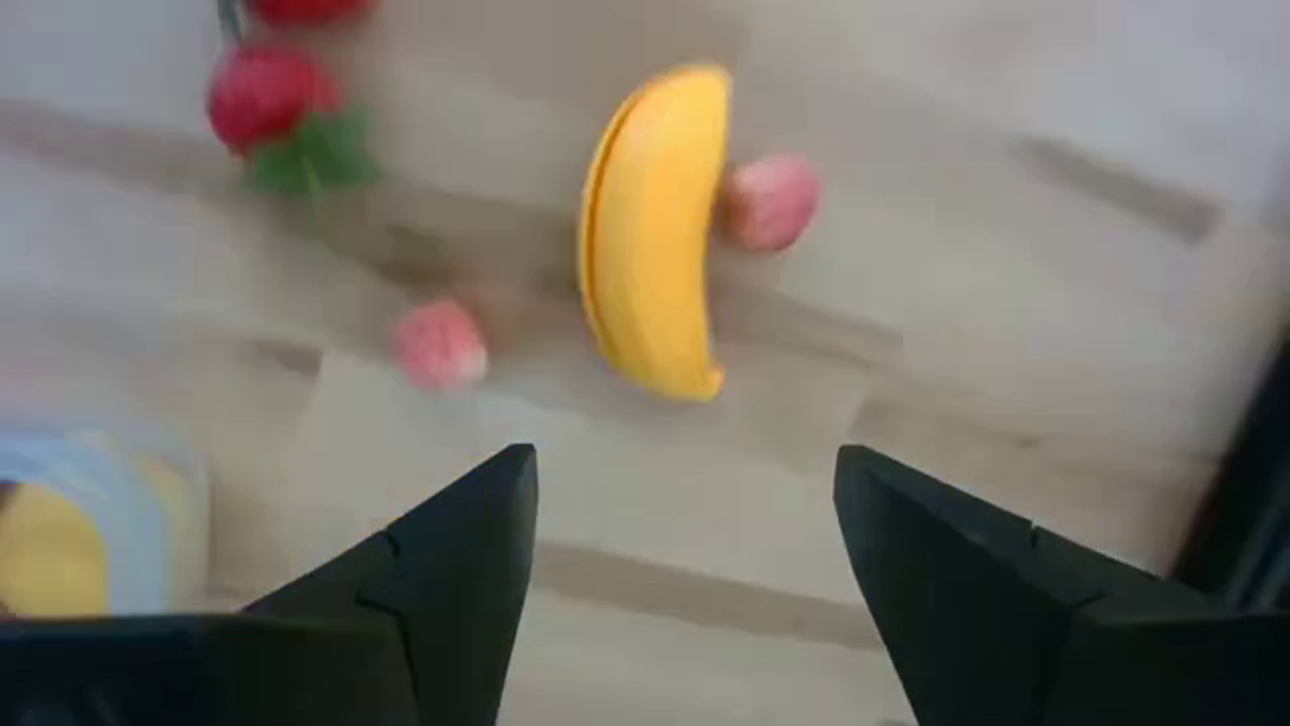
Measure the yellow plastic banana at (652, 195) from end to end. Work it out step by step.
Physical size ≈ 8.6 cm
Edges: (647, 391), (656, 76)
Apparent size = √((656 − 647)² + (391 − 76)²) = 315 px
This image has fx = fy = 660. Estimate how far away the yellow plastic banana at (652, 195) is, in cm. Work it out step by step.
Distance = focal length × physical size ÷ apparent size = 660 × 8.6 ÷ 315 = 18.0 cm
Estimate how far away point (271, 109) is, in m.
0.161
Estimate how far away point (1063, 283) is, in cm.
22.8
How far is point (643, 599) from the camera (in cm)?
23.1
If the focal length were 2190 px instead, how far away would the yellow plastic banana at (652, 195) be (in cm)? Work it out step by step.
Distance = focal length × physical size ÷ apparent size = 2190 × 8.6 ÷ 315 = 59.8 cm
